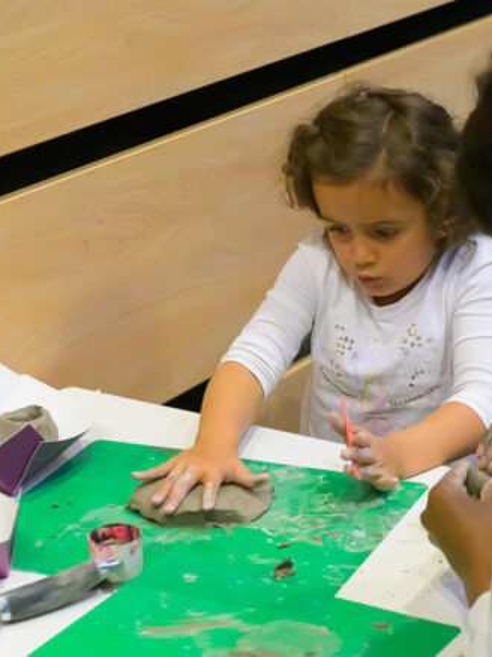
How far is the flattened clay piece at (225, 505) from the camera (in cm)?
116.5
